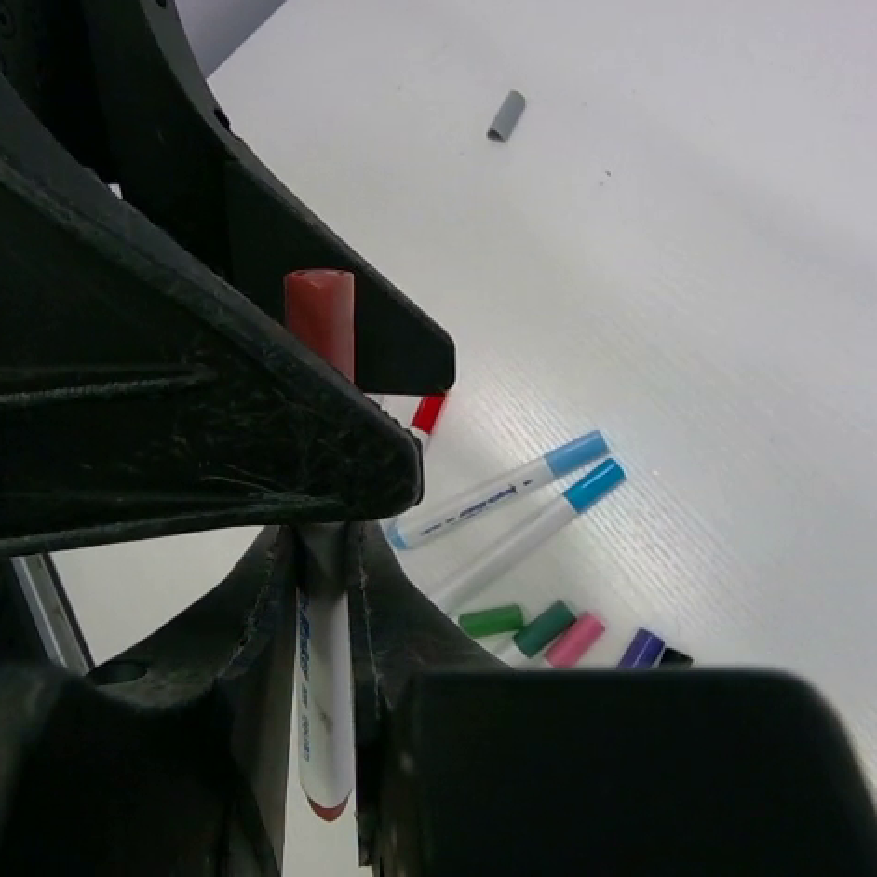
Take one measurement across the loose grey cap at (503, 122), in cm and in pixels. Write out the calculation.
Physical size ≈ 3.4 cm
Edges: (495, 140), (519, 93)
Apparent size = √((519 − 495)² + (140 − 93)²) = 53 px
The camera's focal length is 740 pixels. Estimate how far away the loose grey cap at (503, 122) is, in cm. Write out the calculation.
Depth = focal length × physical size / apparent size = 740 × 3.4 / 53 = 47.5 cm
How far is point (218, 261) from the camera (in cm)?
16.9
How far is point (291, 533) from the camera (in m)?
0.13
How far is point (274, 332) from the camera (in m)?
0.11
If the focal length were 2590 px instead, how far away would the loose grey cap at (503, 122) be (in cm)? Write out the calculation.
Depth = focal length × physical size / apparent size = 2590 × 3.4 / 53 = 166.2 cm
